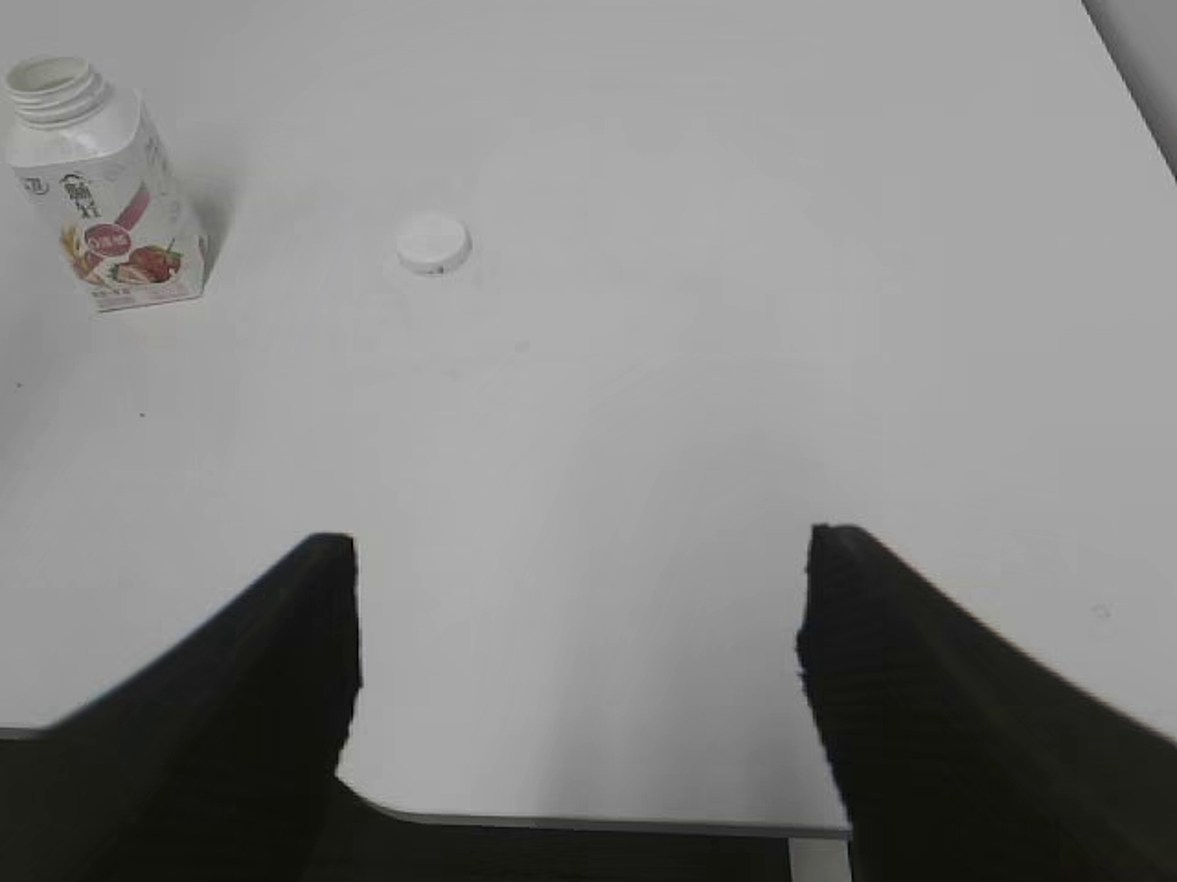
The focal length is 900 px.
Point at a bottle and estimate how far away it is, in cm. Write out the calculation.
Location: (87, 157)
Edges: (41, 57), (155, 302)
Size in the image = sqrt((155 - 41)^2 + (302 - 57)^2) = 270 px
True size ≈ 11.5 cm
Distance from the camera = focal length * true size / size in the image = 900 * 11.5 / 270 = 38.3 cm
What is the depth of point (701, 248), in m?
0.47
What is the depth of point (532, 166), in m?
0.51
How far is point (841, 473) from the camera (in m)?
0.39
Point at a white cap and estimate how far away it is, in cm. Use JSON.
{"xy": [434, 243], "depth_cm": 46.3}
